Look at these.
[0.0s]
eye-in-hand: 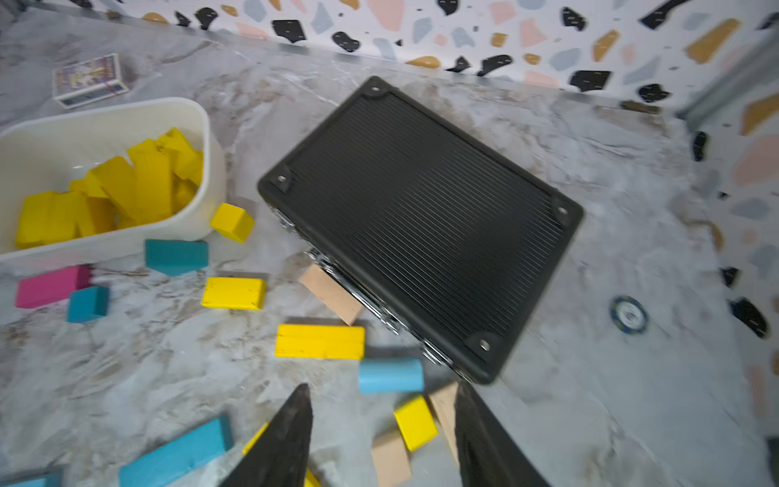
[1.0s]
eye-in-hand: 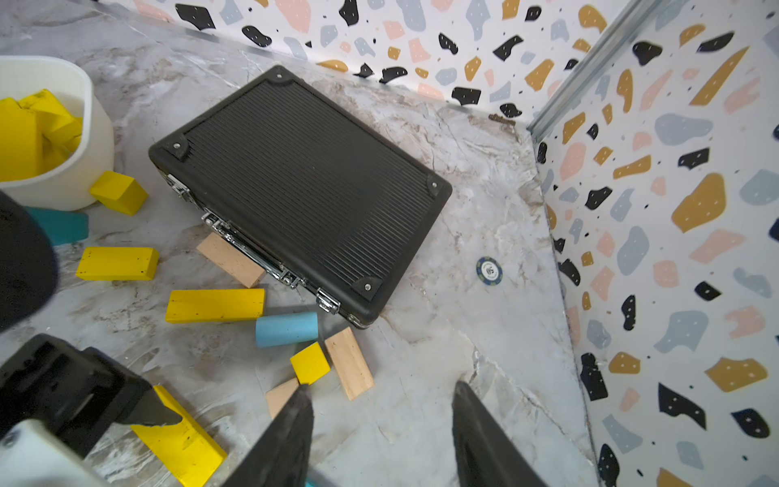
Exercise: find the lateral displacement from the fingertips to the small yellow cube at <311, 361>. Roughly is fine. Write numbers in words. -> Left by seventy-three millimetres
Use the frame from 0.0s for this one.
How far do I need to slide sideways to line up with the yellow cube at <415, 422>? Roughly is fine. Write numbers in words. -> Right by twenty-seven millimetres
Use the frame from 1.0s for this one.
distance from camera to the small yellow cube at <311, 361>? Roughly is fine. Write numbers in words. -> Two hundred sixty-nine millimetres
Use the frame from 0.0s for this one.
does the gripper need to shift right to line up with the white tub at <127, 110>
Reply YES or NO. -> NO
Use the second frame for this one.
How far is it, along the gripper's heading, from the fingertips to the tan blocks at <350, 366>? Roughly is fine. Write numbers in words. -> One hundred thirty-two millimetres
